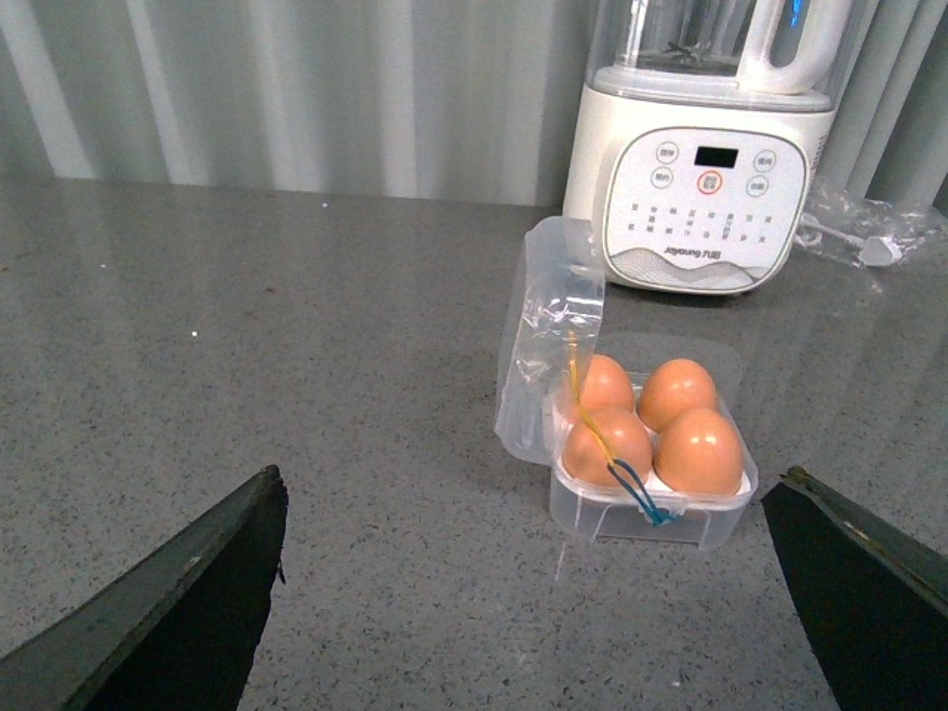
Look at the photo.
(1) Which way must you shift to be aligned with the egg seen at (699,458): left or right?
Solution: right
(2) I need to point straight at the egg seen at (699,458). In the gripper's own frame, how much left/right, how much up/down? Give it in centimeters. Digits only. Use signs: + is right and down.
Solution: (9.6, 10.5)
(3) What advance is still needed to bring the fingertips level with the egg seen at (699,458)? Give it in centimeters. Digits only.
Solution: 13.7
